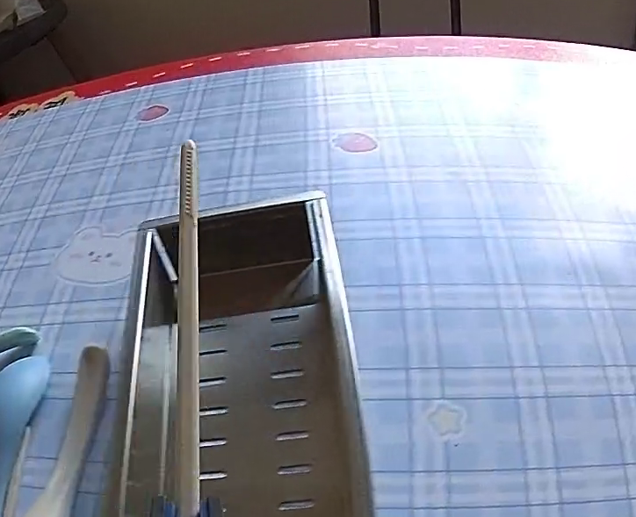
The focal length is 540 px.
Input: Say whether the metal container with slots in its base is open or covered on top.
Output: The metal container is open on top.
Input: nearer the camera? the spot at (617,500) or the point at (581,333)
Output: the spot at (617,500)
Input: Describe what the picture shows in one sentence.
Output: A long beige stick is held over an open, slotted metal tray on a blue plaid tablecloth with a red border, with some utensils lying to the left.
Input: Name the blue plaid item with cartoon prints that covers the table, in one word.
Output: Tablecloth
